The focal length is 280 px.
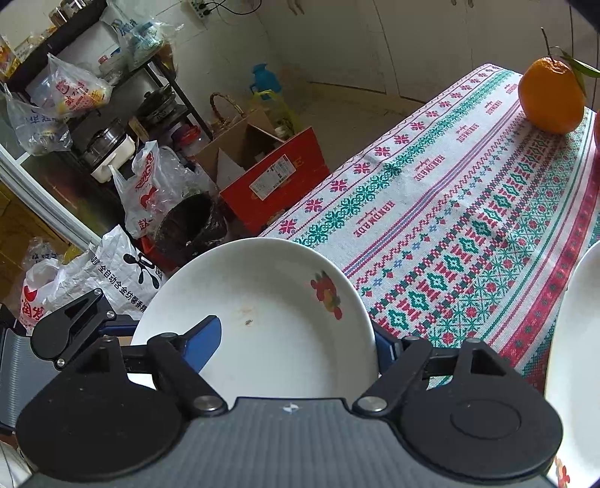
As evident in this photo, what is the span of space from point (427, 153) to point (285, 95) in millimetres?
1536

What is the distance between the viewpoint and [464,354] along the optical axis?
0.248 feet

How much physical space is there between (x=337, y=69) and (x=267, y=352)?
4.905ft

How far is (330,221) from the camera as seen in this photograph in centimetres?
22.0

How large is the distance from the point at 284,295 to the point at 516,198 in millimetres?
193

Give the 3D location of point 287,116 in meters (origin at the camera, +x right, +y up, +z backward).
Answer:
(-0.012, 0.598, -1.076)

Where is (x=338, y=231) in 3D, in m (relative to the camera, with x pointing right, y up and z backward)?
(0.037, 0.020, -0.212)

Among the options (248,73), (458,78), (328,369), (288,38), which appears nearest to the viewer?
(328,369)

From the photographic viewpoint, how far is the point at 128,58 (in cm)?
77.1

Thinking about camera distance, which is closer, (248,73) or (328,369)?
(328,369)

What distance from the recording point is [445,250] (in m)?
0.169

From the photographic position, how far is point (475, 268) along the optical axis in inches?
6.03

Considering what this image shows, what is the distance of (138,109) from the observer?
1.108m

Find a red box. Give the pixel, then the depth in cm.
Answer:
(274, 180), 74.4 cm

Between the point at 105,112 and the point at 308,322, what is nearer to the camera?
the point at 308,322

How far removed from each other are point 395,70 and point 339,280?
1224 mm

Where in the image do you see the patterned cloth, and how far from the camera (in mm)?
(469, 233), 167 mm

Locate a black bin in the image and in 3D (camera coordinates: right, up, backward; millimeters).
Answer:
(191, 225), at (-353, 114, -955)

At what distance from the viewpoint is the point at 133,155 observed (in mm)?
1035

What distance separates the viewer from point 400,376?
68 millimetres
